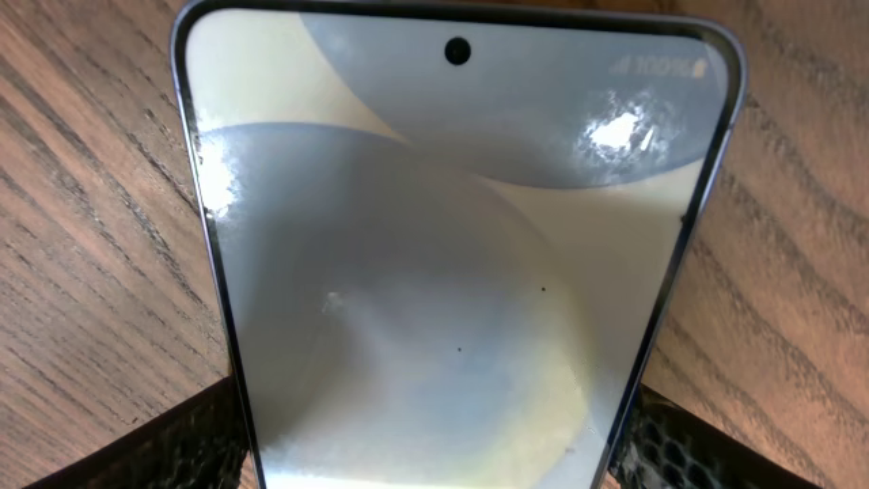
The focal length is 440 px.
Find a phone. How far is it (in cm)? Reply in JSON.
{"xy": [456, 155], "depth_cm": 6.5}
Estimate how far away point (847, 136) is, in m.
0.07
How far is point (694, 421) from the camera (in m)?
0.07
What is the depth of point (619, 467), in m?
0.09
